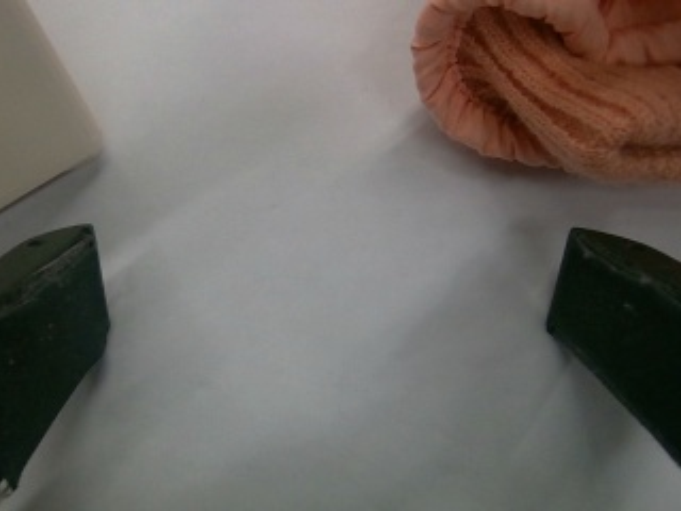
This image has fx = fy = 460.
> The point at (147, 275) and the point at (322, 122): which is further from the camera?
the point at (322, 122)
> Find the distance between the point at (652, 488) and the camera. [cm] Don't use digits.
eight centimetres
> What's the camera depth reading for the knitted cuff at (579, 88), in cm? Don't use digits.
nine centimetres
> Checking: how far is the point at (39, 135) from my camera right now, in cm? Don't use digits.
nine centimetres
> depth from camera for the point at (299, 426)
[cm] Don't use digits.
nine centimetres
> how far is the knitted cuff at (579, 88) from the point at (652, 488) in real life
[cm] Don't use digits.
seven centimetres
